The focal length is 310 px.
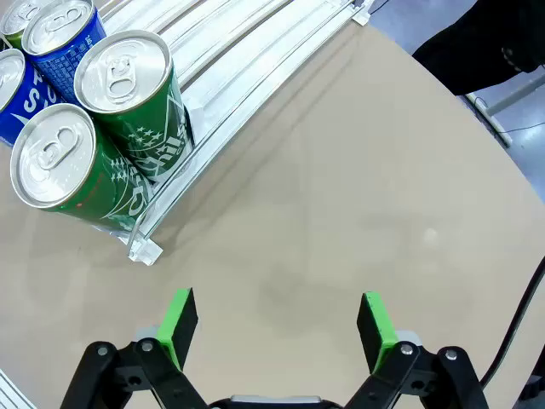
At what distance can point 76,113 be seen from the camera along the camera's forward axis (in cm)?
12.1

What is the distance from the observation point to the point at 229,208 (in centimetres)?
26.7

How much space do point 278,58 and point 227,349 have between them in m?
0.287

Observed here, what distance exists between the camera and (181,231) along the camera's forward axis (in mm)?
258

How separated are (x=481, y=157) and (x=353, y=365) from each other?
294mm

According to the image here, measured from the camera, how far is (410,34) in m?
1.476

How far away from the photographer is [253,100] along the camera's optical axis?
10.97 inches

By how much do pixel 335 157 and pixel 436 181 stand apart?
123mm

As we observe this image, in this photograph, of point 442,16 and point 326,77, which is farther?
point 442,16

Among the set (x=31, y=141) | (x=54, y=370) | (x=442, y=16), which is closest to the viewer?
(x=31, y=141)

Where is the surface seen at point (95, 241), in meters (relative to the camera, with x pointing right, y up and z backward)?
(-0.158, -0.027, -0.245)

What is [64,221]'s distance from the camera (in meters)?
0.242

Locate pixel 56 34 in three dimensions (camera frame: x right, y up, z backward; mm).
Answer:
(-125, 103, -124)

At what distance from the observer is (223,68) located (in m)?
0.280

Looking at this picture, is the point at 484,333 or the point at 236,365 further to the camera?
the point at 484,333

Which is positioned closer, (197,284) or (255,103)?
(197,284)

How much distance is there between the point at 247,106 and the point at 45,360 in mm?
324

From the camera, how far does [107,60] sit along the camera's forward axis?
126 mm

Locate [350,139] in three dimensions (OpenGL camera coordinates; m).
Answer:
(0.079, 0.073, -0.294)

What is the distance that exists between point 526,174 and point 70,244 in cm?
216.9

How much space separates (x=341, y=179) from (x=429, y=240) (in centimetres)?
11.7

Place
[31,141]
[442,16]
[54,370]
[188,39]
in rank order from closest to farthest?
[31,141] < [54,370] < [188,39] < [442,16]

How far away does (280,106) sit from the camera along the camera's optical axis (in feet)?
0.941
